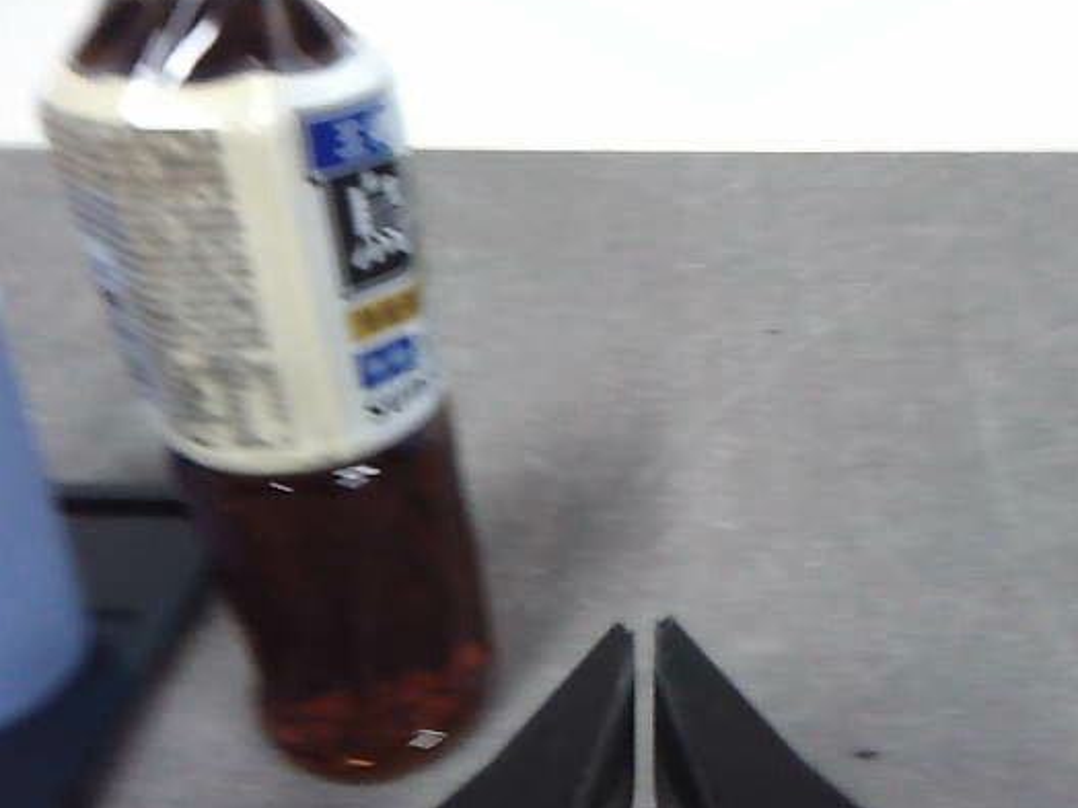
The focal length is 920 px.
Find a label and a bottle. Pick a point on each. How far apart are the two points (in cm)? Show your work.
Label: at (249, 249), depth ≈ 16.8 cm
Bottle: at (223, 124), depth ≈ 15.7 cm
Offset across the image ≈ 1.9 cm
Depth offset = 16.8 - 15.7 = 1.1 cm
Straight-line distance = √(offset across the image² + depth offset²) = √(1.9² + 1.1²) = 2.2 cm
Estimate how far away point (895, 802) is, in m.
0.235
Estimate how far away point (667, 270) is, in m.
0.506
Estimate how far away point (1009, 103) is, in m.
0.660
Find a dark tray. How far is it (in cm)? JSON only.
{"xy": [31, 774], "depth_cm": 23.5}
